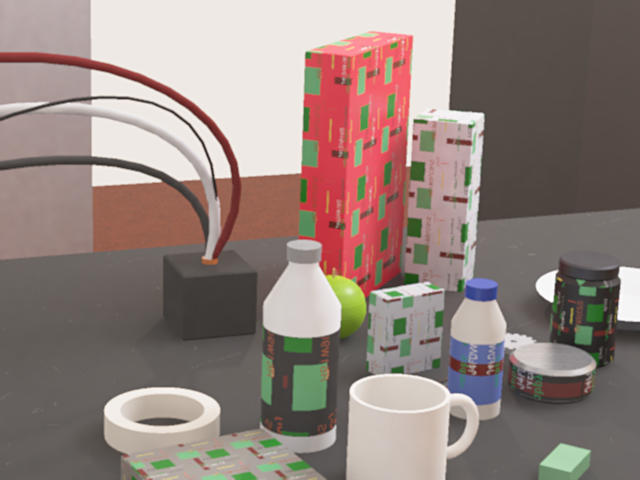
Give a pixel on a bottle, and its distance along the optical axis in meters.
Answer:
(477, 350), 1.359 meters

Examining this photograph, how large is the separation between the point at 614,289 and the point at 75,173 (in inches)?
106.57

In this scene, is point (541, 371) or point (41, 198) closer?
point (541, 371)

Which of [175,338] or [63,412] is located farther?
[175,338]

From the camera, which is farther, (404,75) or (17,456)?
(404,75)

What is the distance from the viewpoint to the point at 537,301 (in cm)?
172.5

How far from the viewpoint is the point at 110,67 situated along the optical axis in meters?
1.394

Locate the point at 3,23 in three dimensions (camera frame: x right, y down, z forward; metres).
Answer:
(-0.827, -0.566, 3.825)

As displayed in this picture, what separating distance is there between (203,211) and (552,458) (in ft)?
1.626

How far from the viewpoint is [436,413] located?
119.1 cm

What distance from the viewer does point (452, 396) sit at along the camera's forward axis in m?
1.240

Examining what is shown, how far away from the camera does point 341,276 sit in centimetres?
163.6

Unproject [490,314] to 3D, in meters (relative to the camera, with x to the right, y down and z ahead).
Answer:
(0.158, 0.069, 1.358)

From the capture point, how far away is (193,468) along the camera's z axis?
120.1 centimetres

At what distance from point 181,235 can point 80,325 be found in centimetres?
367.9

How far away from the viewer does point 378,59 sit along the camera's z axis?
1640 mm

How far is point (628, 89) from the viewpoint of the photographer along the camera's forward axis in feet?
9.537

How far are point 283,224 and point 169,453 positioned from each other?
13.865 feet
